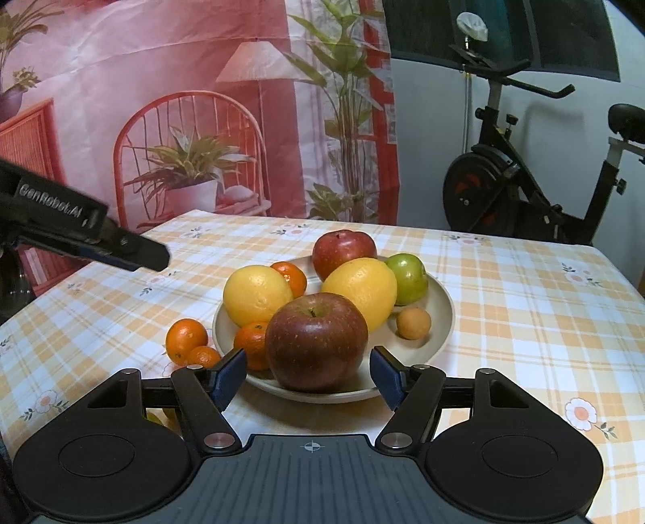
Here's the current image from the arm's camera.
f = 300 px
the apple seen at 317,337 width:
6 cm.
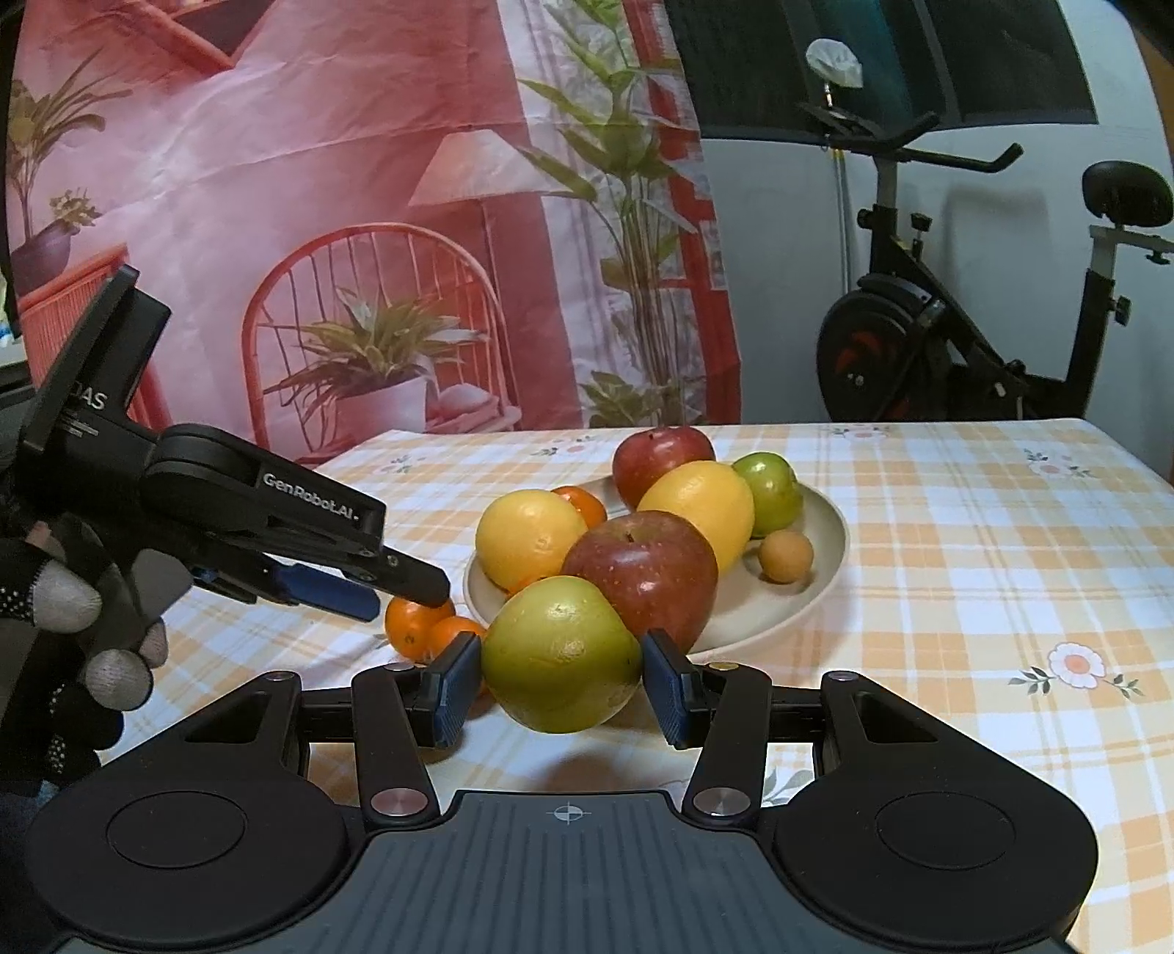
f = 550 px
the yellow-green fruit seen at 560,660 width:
4 cm.
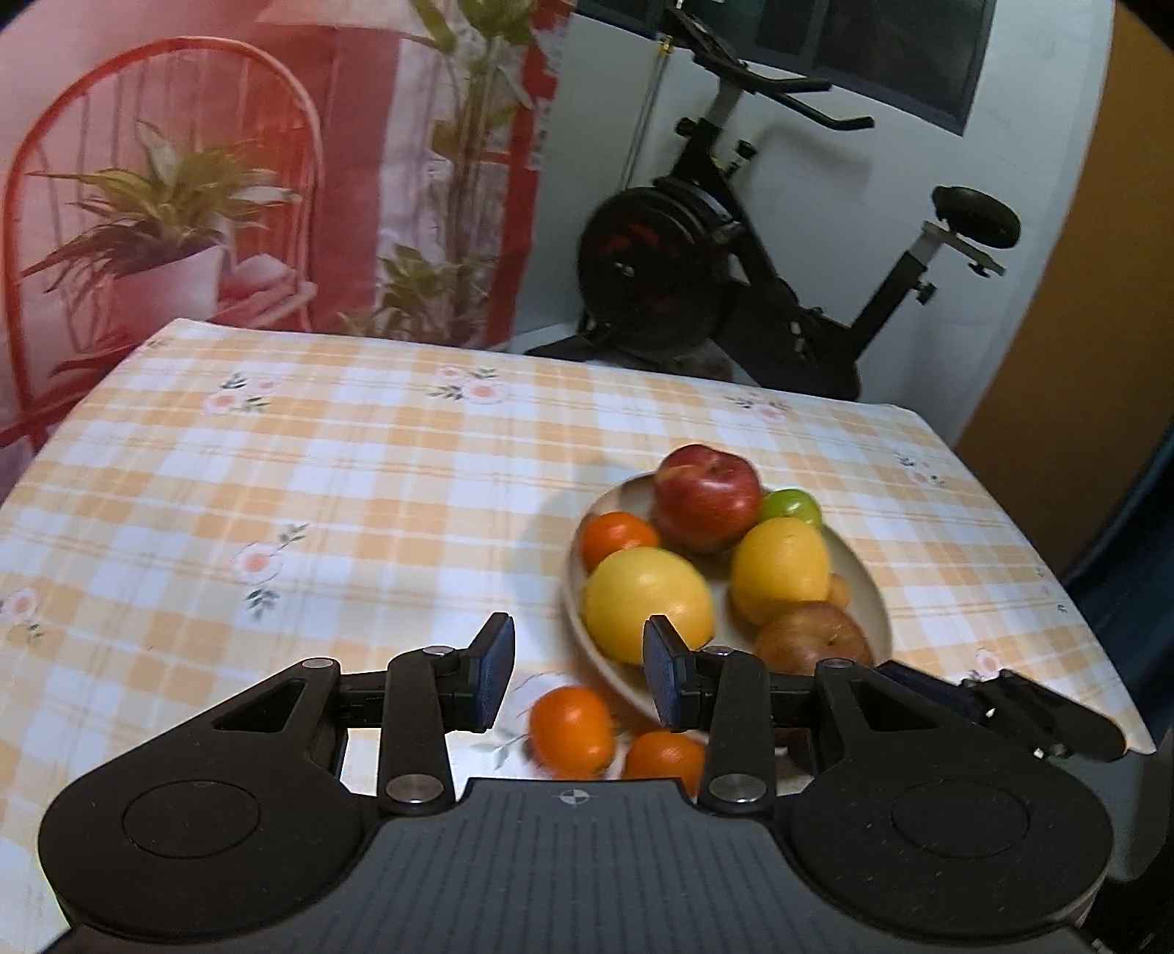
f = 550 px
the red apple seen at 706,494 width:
6 cm.
